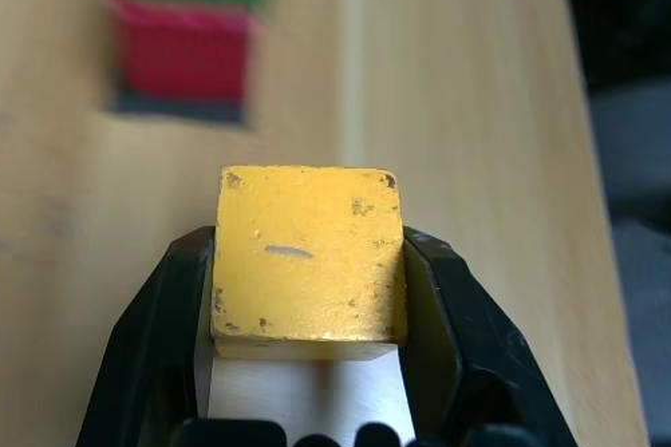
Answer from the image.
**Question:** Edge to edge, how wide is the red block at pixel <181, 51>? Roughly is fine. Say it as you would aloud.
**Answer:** Thirty-nine millimetres.

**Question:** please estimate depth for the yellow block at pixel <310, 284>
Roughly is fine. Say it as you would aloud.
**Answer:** One hundred seven millimetres.

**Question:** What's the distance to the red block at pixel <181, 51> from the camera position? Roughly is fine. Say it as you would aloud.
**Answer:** One hundred fifty-nine millimetres.

